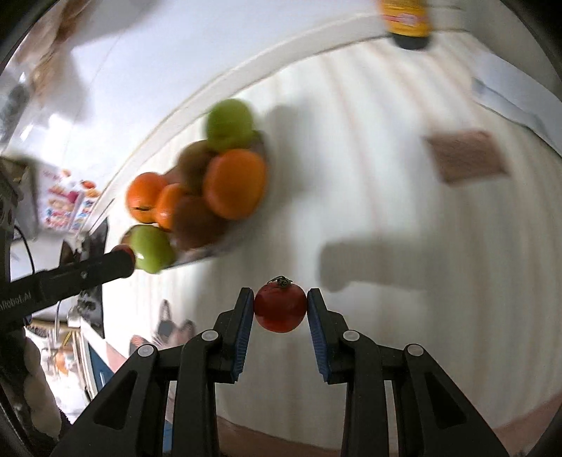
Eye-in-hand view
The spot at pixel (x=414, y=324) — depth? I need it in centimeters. 12.7
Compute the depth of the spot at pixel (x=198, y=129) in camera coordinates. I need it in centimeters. 33.3
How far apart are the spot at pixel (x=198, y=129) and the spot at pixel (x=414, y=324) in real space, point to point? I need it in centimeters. 40.8
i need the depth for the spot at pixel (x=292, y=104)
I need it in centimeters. 23.1
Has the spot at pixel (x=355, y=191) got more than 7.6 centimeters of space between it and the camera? yes
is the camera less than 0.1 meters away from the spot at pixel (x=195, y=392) yes
